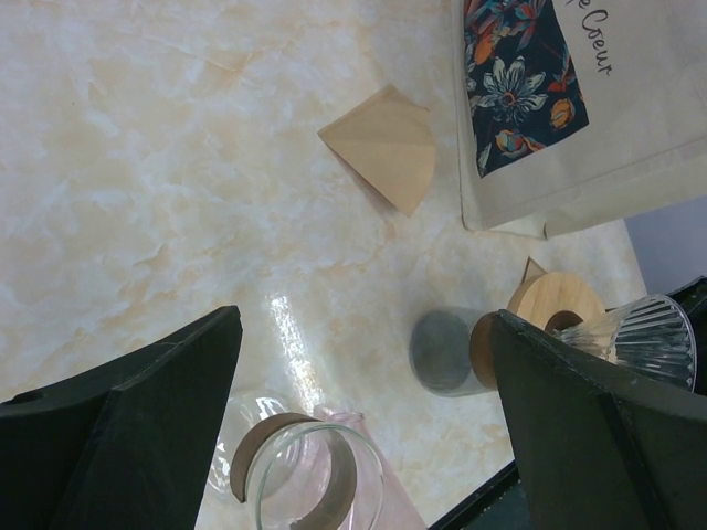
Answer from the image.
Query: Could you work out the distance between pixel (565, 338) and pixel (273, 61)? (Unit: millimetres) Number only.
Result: 342
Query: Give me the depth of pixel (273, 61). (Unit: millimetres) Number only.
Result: 396
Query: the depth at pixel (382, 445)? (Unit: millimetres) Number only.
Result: 390
